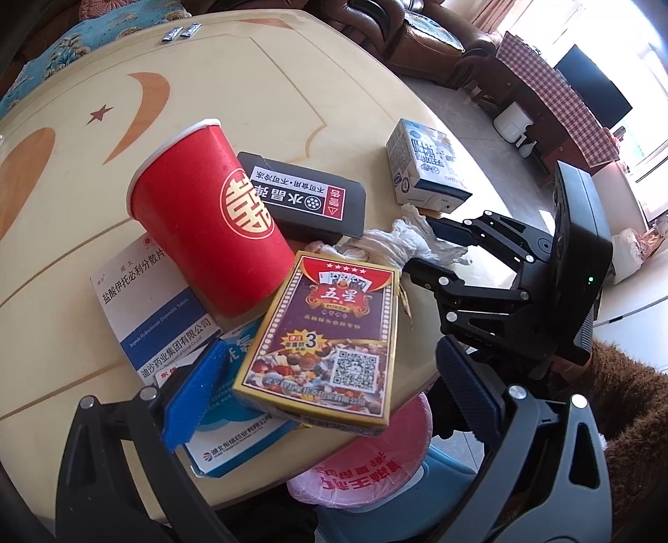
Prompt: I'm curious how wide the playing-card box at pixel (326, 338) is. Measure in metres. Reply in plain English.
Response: It's about 0.06 m across.

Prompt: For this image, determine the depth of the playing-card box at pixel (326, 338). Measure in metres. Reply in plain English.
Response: Its depth is about 0.11 m.

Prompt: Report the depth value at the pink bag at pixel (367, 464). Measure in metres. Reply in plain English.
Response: Looks like 0.40 m.

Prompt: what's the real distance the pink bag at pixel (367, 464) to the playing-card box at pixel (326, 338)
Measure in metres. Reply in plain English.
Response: Around 0.47 m, point to point.

